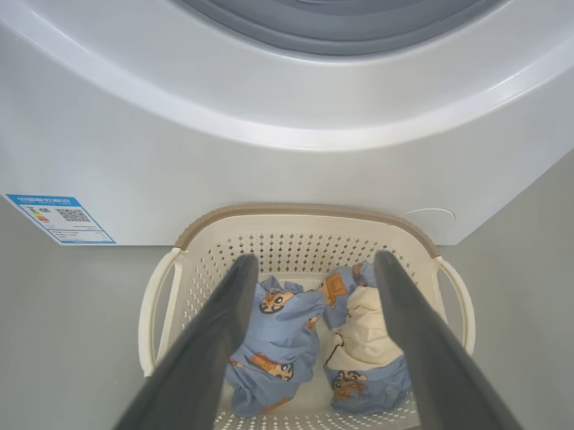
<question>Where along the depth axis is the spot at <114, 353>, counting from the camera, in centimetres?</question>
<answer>The spot at <114, 353> sits about 36 cm away.</answer>
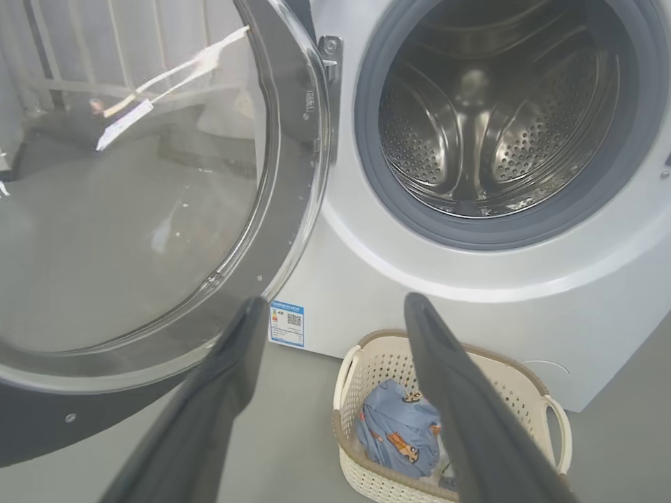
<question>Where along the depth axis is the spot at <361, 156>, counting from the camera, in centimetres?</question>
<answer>The spot at <361, 156> sits about 42 cm away.</answer>
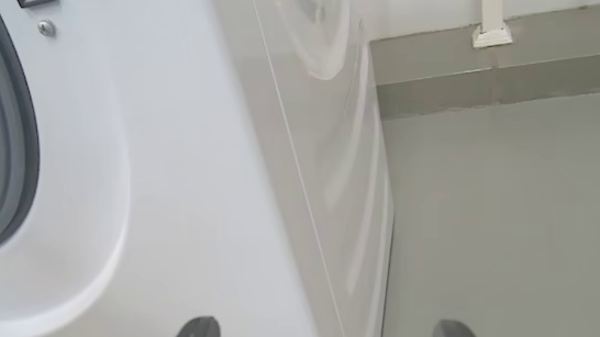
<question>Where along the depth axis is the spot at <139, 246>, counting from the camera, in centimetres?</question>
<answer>The spot at <139, 246> sits about 34 cm away.</answer>
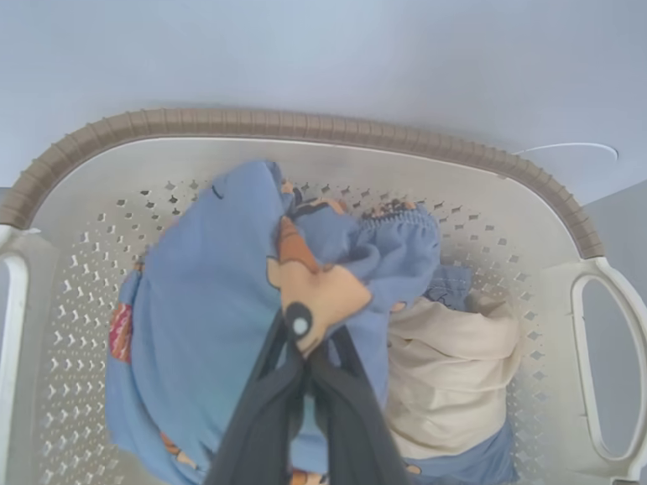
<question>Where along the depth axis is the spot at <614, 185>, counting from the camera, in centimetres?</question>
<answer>The spot at <614, 185> sits about 30 cm away.</answer>
